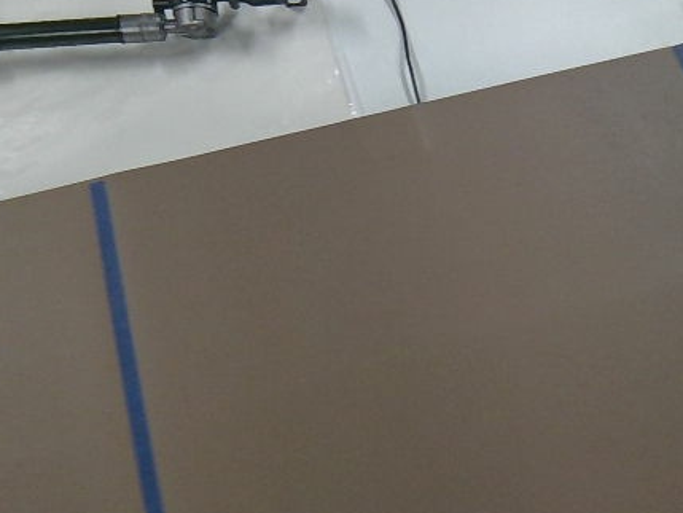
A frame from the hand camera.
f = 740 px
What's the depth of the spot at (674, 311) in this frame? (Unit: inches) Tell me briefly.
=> About 17.1 inches.
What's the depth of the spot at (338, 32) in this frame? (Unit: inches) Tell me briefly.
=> About 25.6 inches.
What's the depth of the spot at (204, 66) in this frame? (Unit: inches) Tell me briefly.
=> About 25.3 inches.
